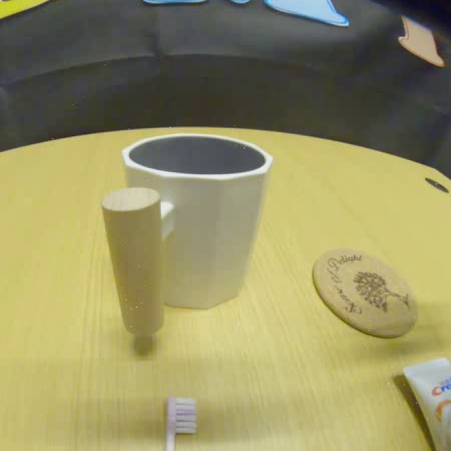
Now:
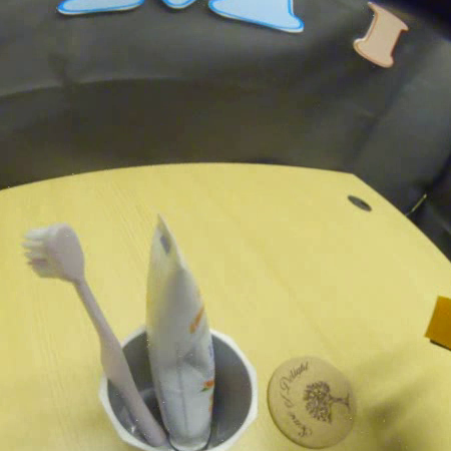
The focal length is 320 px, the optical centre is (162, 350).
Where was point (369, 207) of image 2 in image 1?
[446, 190]
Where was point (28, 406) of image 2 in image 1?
[66, 240]
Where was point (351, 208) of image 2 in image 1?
[427, 186]
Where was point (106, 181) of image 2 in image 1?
[195, 134]
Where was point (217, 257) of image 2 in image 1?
[282, 179]
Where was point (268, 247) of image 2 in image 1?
[333, 183]
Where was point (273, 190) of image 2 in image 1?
[348, 157]
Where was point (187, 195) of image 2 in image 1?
[265, 147]
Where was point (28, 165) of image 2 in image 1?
[127, 116]
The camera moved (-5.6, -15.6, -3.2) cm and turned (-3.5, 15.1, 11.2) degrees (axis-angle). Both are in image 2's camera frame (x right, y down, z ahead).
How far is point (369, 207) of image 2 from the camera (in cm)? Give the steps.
In image 1: (446, 190)
Lens distortion: too large to triangulate
Estimated depth: about 52.1 cm
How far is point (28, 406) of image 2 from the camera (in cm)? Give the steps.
In image 1: (66, 240)
Lens distortion: too large to triangulate
Estimated depth: about 25.4 cm
